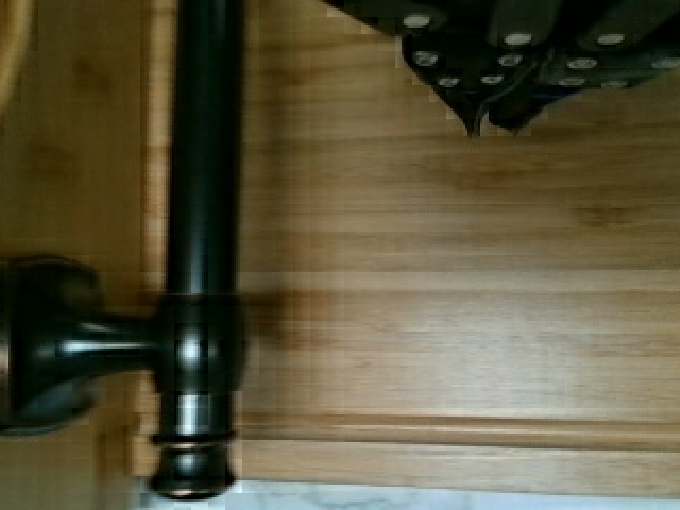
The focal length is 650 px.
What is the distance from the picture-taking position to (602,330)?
228mm

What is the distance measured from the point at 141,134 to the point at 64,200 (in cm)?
5.7

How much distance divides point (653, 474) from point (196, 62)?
0.663ft

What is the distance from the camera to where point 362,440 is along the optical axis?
9.63 inches

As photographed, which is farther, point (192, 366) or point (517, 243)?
point (517, 243)

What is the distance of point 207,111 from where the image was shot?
0.199 metres

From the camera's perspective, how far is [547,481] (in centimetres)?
22.9

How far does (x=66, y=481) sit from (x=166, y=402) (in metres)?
0.058

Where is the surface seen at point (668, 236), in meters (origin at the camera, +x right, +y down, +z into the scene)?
(0.115, -0.006, 0.226)

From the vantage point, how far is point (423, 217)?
0.246 m

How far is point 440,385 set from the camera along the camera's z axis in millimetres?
239

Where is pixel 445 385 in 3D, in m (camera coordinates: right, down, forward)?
(0.038, 0.048, 0.239)

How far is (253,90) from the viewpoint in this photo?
10.51 inches

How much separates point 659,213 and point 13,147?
21.0cm

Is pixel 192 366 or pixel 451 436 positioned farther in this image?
pixel 451 436

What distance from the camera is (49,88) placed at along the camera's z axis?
8.29 inches

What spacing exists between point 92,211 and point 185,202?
5.4cm

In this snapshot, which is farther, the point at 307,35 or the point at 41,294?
the point at 307,35

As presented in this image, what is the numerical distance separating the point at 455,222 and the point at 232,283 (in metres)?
0.091

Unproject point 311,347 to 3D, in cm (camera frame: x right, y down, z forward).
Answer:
(-1.1, 3.5, 25.2)

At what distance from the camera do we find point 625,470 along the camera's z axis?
0.224 meters
